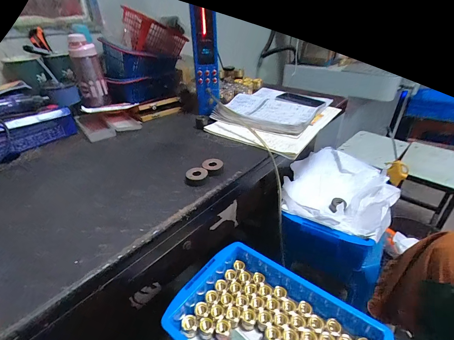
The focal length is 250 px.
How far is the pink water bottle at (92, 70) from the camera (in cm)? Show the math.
Edge pixels: (77, 33), (99, 106)
Real size ≈ 22.0 cm
Size in the image = √((99 - 77)² + (106 - 33)²) = 76 px
Distance = focal length × real size / size in the image = 250 × 22.0 / 76 = 72.4 cm
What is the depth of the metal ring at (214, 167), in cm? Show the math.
Edge pixels: (201, 166), (223, 166)
Real size ≈ 4.3 cm
Size in the image = 223 - 201 = 22 px
Distance = focal length × real size / size in the image = 250 × 4.3 / 22 = 48.9 cm
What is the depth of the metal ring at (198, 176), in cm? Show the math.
Edge pixels: (185, 175), (208, 175)
Real size ≈ 4.2 cm
Size in the image = 208 - 185 = 23 px
Distance = focal length × real size / size in the image = 250 × 4.2 / 23 = 45.7 cm
